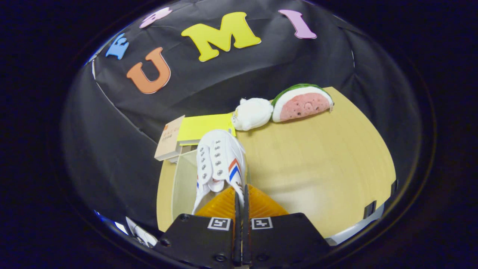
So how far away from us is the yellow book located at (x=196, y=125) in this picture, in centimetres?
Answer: 53.2cm
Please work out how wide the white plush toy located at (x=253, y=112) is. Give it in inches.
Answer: 6.4in
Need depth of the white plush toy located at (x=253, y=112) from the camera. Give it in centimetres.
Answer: 47.7cm
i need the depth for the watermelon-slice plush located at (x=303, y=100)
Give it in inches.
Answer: 16.2in
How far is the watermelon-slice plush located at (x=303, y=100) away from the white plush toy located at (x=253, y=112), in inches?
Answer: 8.4in
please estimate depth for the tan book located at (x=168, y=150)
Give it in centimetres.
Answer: 46.4cm
